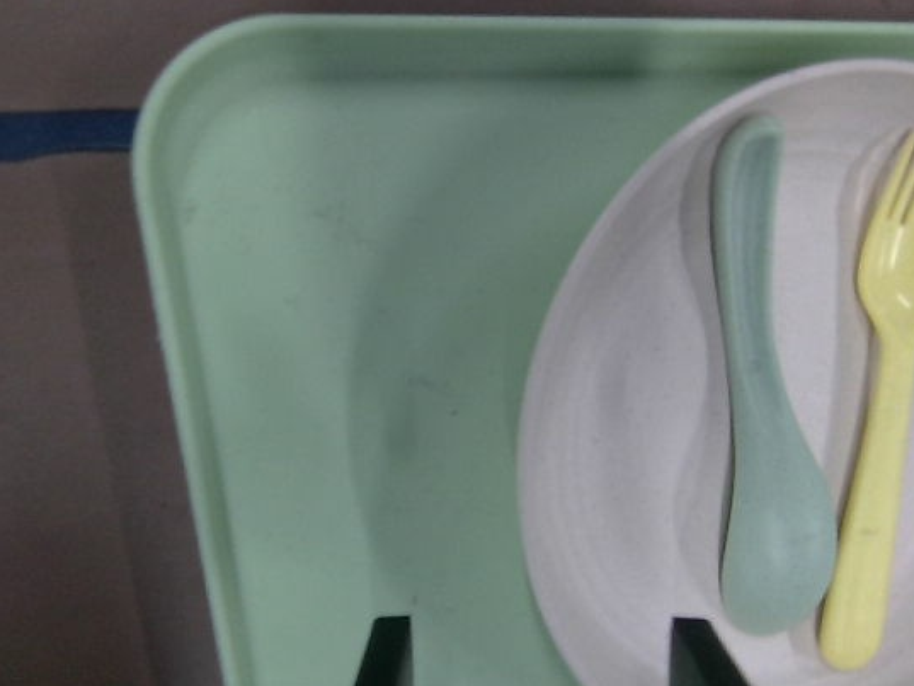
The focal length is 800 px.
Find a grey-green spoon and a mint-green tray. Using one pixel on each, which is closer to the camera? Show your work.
Grey-green spoon: pixel (783, 528), depth ≈ 23.4 cm
Mint-green tray: pixel (370, 193), depth ≈ 20.1 cm
Depths: 20.1 < 23.4
Answer: mint-green tray
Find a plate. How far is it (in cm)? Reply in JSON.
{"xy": [623, 423], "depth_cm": 23.0}
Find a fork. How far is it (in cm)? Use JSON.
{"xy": [908, 218], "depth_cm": 22.7}
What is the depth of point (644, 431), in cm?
23.3
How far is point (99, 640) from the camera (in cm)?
19.9
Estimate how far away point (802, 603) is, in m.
0.243
